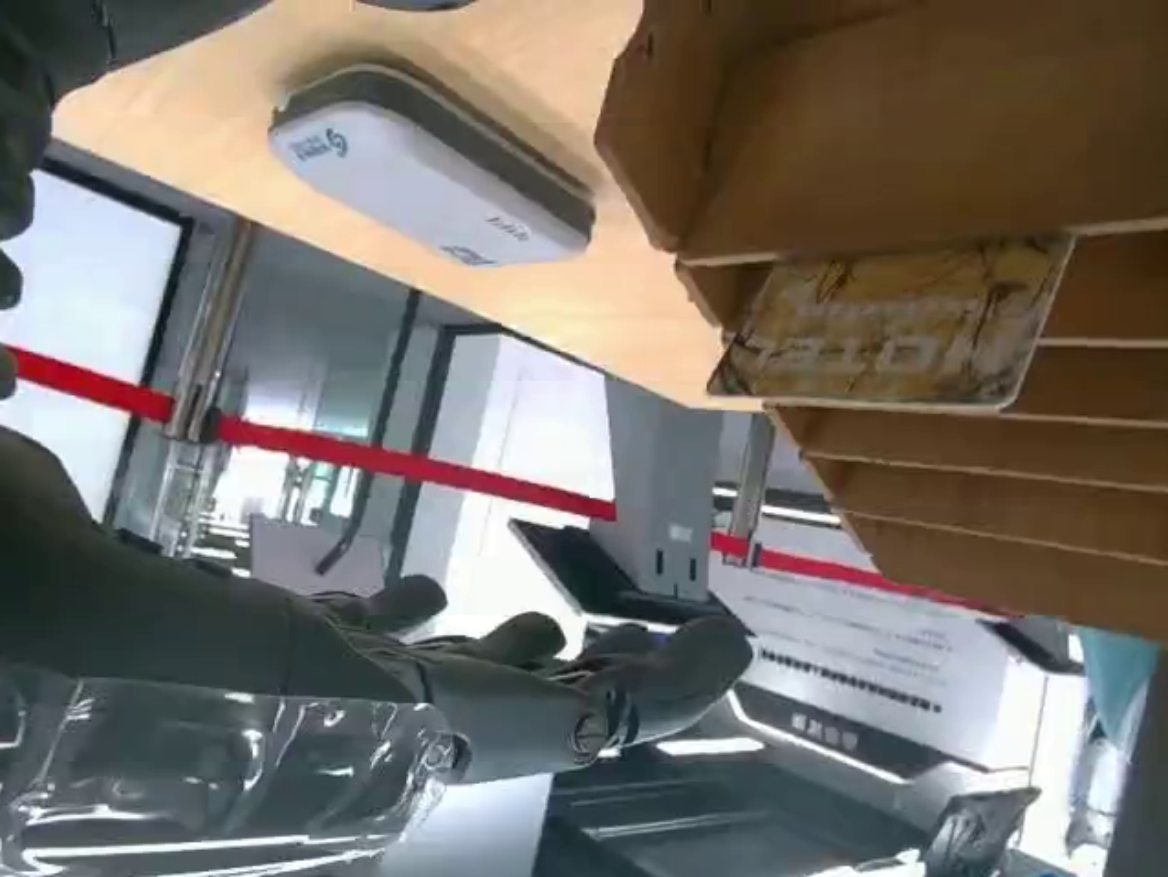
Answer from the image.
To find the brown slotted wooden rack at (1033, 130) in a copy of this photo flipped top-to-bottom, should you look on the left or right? right
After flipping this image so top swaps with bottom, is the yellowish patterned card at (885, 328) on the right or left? right
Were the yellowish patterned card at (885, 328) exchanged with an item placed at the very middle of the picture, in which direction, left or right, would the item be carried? right
